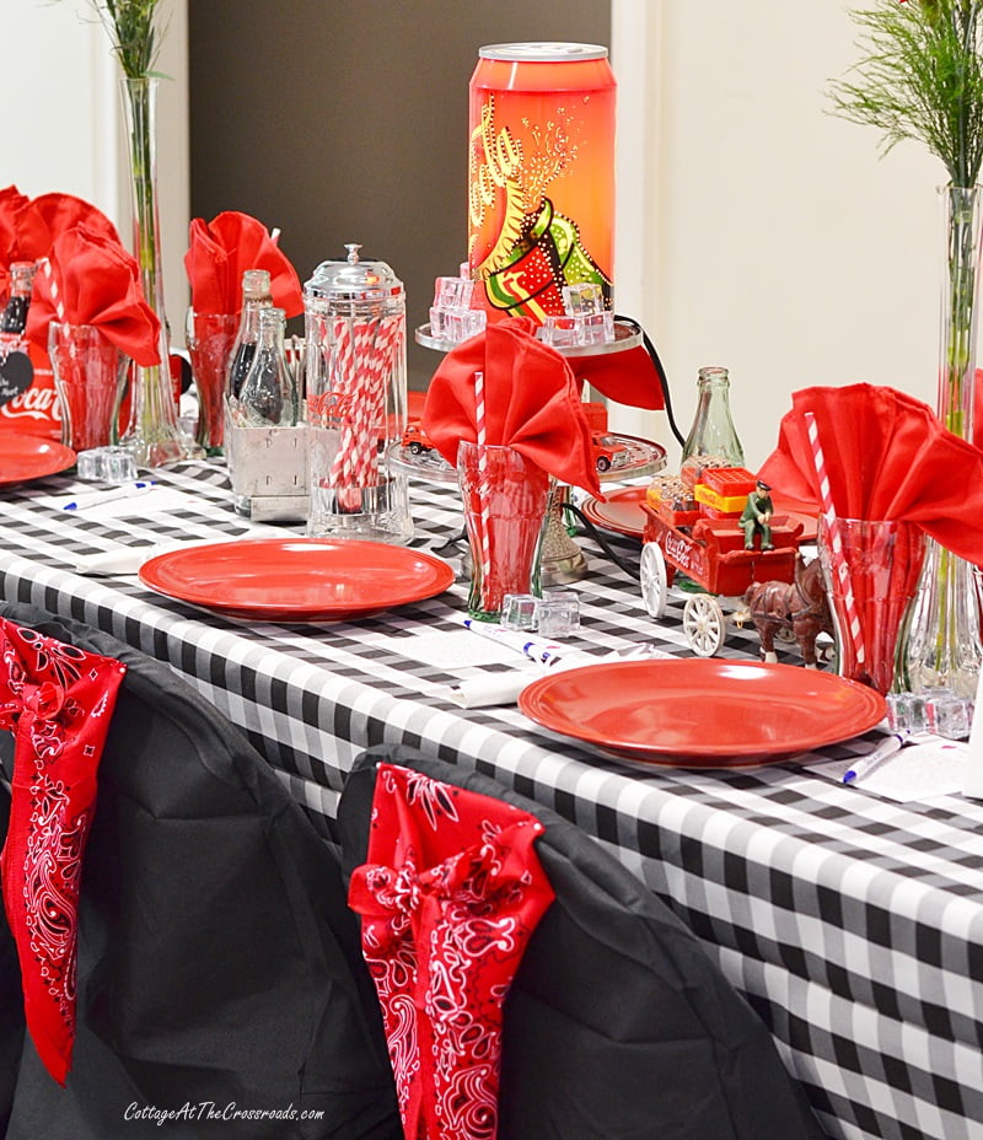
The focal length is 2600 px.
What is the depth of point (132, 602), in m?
2.22
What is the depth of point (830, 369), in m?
3.63
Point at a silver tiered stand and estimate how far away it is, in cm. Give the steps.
Position in the image: (557, 533)
Opposite edges: (395, 445), (653, 474)
Apparent size = √((653 − 395)² + (474 − 445)²) = 260 px
Physical size ≈ 23.2 cm
Distance = focal length × physical size / apparent size = 2600 × 23.2 / 260 = 232.0 cm
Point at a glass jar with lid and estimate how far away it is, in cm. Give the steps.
Position in the image: (355, 399)
Opposite edges: (353, 245), (358, 537)
Apparent size = √((358 − 353)² + (537 − 245)²) = 292 px
Physical size ≈ 26.9 cm
Distance = focal length × physical size / apparent size = 2600 × 26.9 / 292 = 239.5 cm
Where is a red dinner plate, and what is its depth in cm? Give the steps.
Position in the image: (703, 709)
Opposite edges: (519, 706), (885, 711)
Apparent size = √((885 − 519)² + (711 − 706)²) = 366 px
Physical size ≈ 27.3 cm
Distance = focal length × physical size / apparent size = 2600 × 27.3 / 366 = 193.9 cm
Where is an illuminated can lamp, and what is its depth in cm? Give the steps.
Position in the image: (540, 176)
Opposite edges: (537, 321), (544, 43)
Apparent size = √((544 − 537)² + (321 − 43)²) = 278 px
Physical size ≈ 24.7 cm
Distance = focal length × physical size / apparent size = 2600 × 24.7 / 278 = 231.0 cm
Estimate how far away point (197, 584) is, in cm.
222.0
